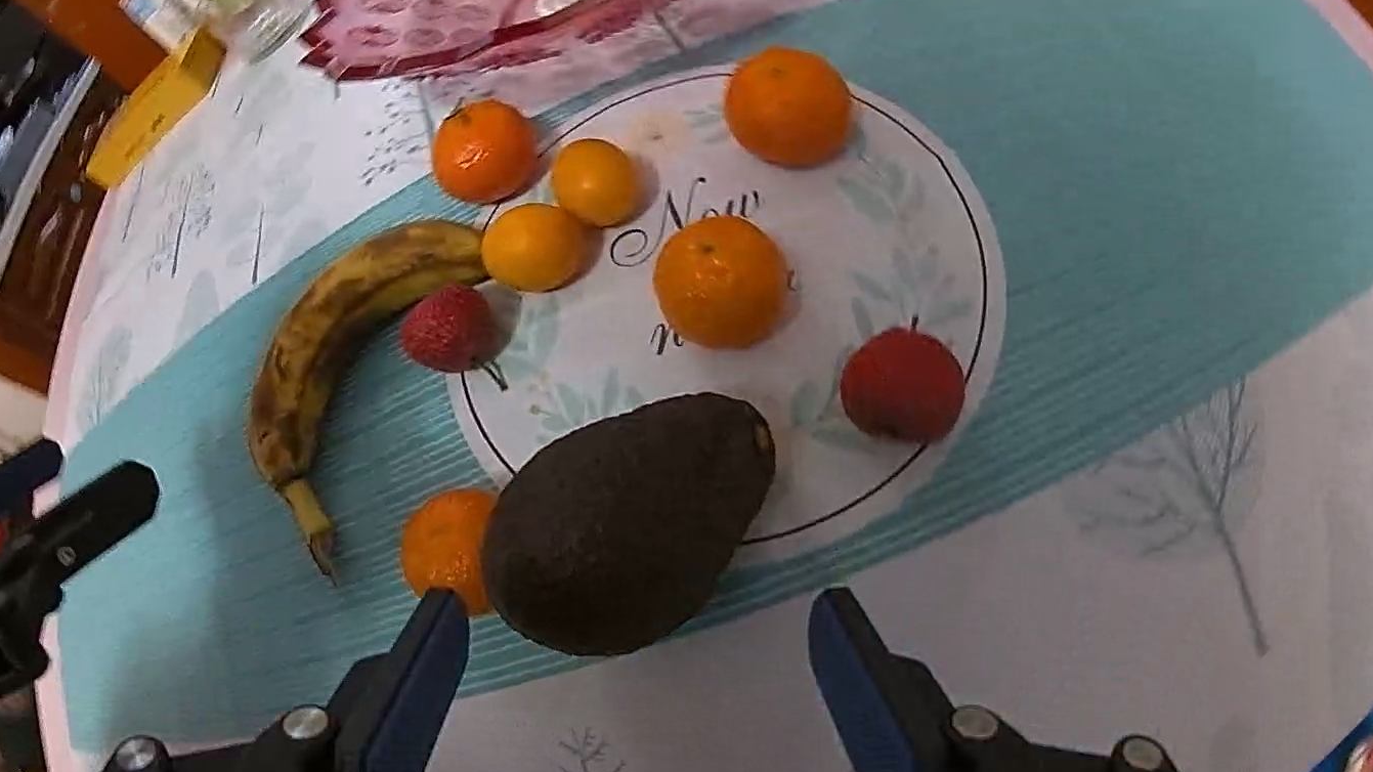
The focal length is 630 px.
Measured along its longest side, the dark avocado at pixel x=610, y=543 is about 80mm.
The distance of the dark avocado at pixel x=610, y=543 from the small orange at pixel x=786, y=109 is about 152mm.
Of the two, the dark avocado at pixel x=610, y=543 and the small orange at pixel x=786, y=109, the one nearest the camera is the dark avocado.
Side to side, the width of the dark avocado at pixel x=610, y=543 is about 53mm.
